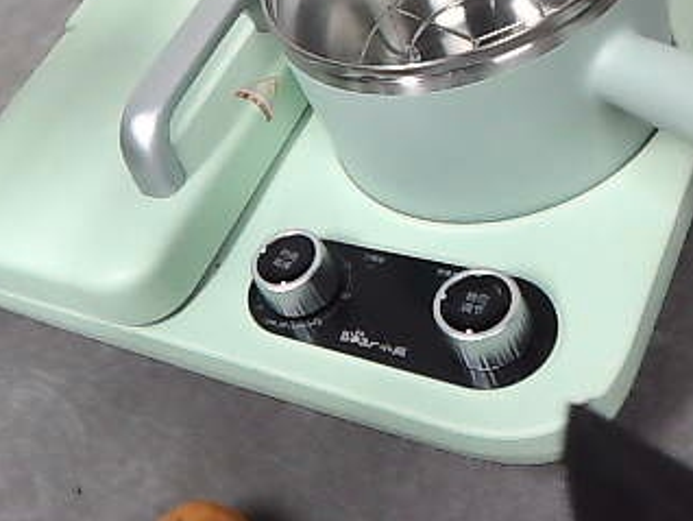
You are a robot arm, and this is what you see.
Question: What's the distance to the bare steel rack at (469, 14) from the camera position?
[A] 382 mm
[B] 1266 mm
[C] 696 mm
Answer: [A]

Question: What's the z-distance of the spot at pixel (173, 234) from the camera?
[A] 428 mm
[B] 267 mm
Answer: [A]

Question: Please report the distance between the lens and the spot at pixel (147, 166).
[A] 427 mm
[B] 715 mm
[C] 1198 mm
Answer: [A]

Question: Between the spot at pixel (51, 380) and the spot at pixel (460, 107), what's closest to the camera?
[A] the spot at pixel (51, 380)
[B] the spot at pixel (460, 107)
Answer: [B]

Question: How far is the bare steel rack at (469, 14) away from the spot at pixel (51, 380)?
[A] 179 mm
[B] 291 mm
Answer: [B]

